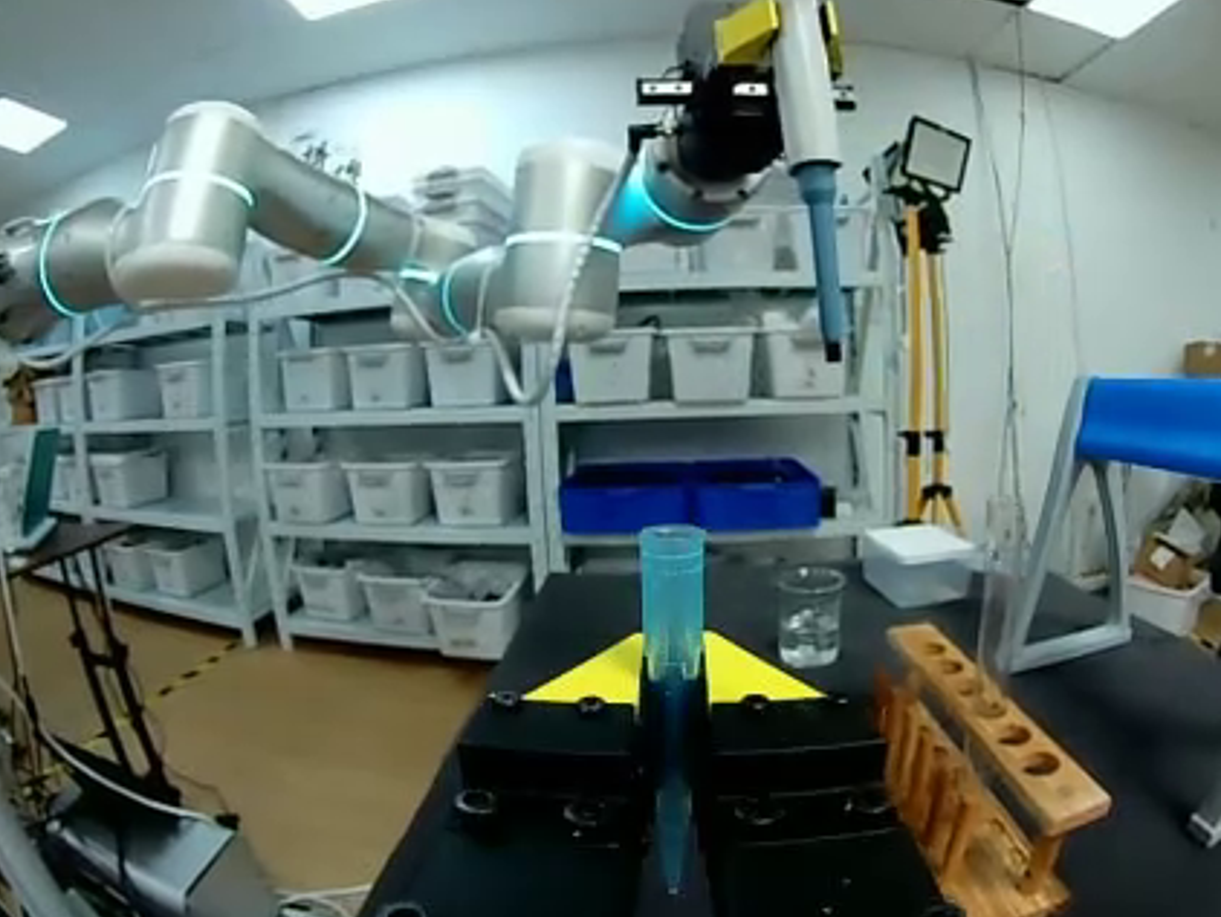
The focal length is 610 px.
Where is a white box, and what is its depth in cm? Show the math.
Location: (713, 357)
Endpoints: (672, 364), (750, 364)
Apparent size = 750 - 672 = 78 px
True size: about 24.4 cm
Depth = focal length * true size / apparent size = 610 * 24.4 / 78 = 190.8 cm
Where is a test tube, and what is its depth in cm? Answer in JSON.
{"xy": [661, 698], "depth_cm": 10.5}
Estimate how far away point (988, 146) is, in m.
2.48
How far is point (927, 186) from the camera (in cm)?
174.9
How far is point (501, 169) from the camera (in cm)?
245.2
